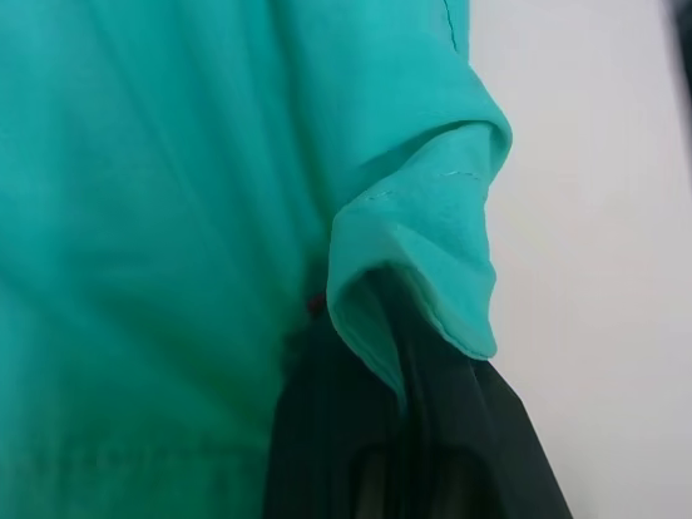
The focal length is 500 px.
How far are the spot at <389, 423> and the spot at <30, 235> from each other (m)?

0.064 meters.

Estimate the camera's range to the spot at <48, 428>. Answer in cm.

7.6 centimeters.

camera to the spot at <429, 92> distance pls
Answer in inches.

3.5 inches.

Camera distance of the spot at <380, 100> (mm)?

87 millimeters.

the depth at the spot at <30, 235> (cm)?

7.9 centimeters.

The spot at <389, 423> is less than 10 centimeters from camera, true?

Yes.

